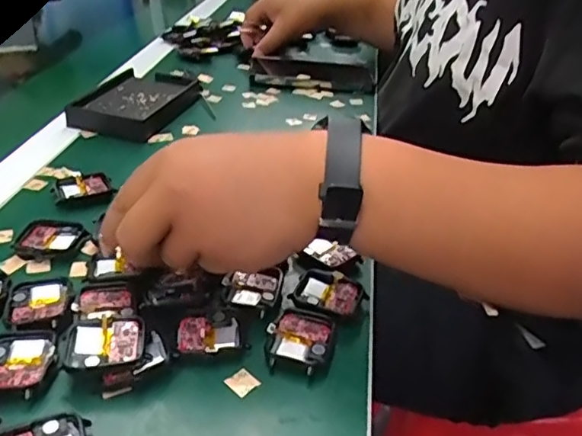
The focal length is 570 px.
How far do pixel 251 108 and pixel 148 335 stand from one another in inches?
14.96

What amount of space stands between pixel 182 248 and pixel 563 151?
261 millimetres

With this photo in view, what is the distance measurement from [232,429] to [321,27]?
76.7cm

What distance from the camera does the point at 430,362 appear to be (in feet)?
1.766

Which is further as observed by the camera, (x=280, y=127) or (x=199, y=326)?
(x=280, y=127)

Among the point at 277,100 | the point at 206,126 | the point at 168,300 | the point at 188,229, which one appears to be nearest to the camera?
the point at 188,229

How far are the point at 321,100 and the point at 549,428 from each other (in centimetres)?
52.3

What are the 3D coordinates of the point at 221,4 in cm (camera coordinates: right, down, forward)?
(-11.7, -35.9, 96.7)

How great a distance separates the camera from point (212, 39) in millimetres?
819

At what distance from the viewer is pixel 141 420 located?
0.299 m

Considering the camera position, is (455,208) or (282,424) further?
(455,208)

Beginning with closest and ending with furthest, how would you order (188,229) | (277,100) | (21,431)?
(21,431), (188,229), (277,100)

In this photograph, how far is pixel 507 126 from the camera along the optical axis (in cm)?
44.2

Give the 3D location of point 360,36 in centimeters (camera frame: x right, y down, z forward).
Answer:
(10.6, -27.5, 87.4)

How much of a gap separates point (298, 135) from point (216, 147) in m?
0.048

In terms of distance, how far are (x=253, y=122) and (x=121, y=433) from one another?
40.0cm

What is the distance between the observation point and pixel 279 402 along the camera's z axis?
0.316m

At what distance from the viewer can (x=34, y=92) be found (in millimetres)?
1800

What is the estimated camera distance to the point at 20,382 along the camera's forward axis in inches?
12.04

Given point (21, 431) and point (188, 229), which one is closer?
point (21, 431)

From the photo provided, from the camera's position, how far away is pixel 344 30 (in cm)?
90.4

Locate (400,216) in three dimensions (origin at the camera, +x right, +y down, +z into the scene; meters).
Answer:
(0.064, -0.001, 0.337)

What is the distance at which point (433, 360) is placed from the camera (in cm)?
53.7
